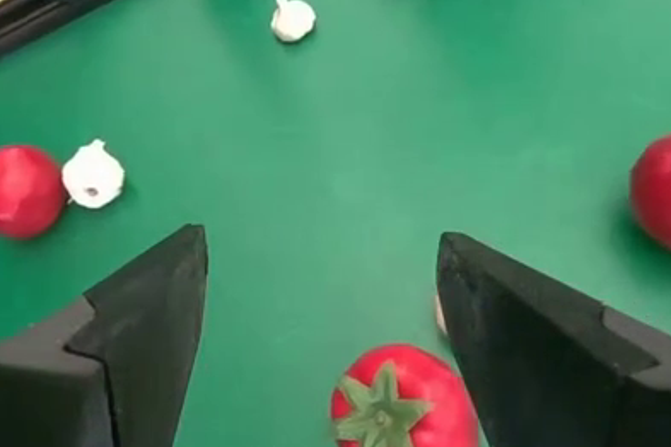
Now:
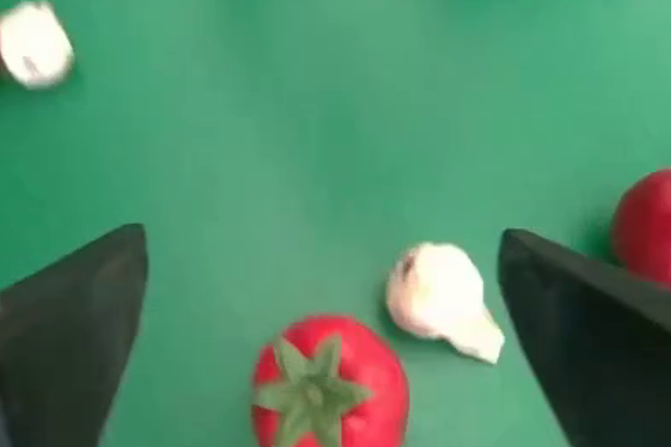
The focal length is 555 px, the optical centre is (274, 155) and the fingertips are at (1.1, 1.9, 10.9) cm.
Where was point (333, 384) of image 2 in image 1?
[397, 406]
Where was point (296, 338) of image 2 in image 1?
[357, 374]
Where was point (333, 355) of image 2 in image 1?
[391, 381]
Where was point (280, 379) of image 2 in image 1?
[352, 412]
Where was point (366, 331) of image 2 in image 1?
[419, 352]
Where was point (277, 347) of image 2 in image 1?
[343, 385]
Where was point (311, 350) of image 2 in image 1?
[372, 381]
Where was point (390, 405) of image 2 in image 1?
[452, 412]
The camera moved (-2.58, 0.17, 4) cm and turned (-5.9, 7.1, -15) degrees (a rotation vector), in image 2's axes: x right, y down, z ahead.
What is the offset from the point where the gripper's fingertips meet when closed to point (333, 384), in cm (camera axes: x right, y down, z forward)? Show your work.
In image 1: (397, 406)
Lens distortion: small
With the camera's turn undone = (397, 406) rotated by (5.9, -7.1, 15) degrees = (266, 351)
Shift in x = 266 − 333 = -67 px
Pixels from centre = 266 − 274 = -8 px
Depth = (focal length × move right − pixels from centre × move ahead) ÷ shift = (555 × (-2.58) − (-8) × 4) ÷ (-67) = (-1431.9 − (-32)) ÷ (-67) = -1399.9 ÷ (-67) = 20.9 cm
Right of the camera = (x − centre x) × depth ÷ focal length = (333 − 274) × 20.9 ÷ 555 = 2.2 cm
Down from the camera = (y − centre y) × depth ÷ focal length = (384 − 155) × 20.9 ÷ 555 = 8.6 cm
Offset = (right, down, depth) − fingertips = (2.2, 8.6, 20.9) − (1.1, 1.9, 10.9) = (1.1, 6.7, 10.0) cm
Between the fingers? no
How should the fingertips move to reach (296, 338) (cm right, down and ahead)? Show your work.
In image 1: (357, 374)
Lens distortion: small
With the camera's turn undone = (357, 374) rotated by (5.9, -7.1, 15) degrees = (237, 315)
Shift in x = 237 − 296 = -59 px
Pixels from centre = 237 − 274 = -37 px
Depth = (focal length × move right − pixels from centre × move ahead) ÷ shift = (555 × (-2.58) − (-37) × 4) ÷ (-59) = (-1431.9 − (-148)) ÷ (-59) = -1283.9 ÷ (-59) = 21.8 cm
Right of the camera = (x − centre x) × depth ÷ focal length = (296 − 274) × 21.8 ÷ 555 = 0.9 cm
Down from the camera = (y − centre y) × depth ÷ focal length = (338 − 155) × 21.8 ÷ 555 = 7.2 cm
Offset = (right, down, depth) − fingertips = (0.9, 7.2, 21.8) − (1.1, 1.9, 10.9) = (-0.2, 5.3, 10.9) cm
Between the fingers? no
